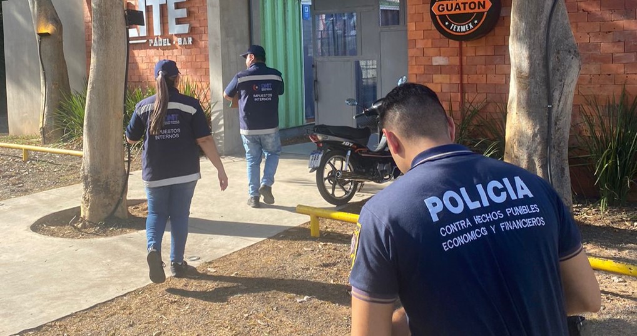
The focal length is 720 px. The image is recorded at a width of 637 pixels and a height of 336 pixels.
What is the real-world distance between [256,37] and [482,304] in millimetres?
11059

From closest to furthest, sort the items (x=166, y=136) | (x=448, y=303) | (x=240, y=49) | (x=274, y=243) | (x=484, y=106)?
(x=448, y=303) < (x=166, y=136) < (x=274, y=243) < (x=484, y=106) < (x=240, y=49)

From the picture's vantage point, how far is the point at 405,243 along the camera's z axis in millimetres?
2047

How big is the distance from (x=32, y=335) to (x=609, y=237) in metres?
5.11

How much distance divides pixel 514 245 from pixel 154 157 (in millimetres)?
4348

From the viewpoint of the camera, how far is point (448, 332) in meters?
2.06

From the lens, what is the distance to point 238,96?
874 cm

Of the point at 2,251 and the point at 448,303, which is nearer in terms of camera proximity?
the point at 448,303

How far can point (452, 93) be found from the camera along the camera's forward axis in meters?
9.56

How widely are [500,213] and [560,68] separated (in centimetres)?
484

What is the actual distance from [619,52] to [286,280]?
4712 mm

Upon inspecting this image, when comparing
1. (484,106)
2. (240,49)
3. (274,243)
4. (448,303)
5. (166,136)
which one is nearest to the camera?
(448,303)

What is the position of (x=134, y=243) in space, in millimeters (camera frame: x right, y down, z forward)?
(-1894, 775, 7395)

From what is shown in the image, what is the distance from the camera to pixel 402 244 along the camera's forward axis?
205cm

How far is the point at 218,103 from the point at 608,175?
6761mm

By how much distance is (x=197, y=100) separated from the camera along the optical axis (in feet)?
20.3

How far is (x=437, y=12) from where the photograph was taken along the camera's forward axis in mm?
9422

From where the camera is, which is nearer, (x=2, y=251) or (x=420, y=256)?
(x=420, y=256)

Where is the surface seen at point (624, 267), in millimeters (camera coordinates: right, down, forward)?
(2090, 681, 4910)

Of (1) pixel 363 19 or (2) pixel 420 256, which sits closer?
(2) pixel 420 256

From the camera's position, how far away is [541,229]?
84.8 inches

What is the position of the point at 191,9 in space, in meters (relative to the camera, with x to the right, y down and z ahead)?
(-2.26, -2.81, 12.77)

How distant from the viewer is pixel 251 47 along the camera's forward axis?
859 centimetres
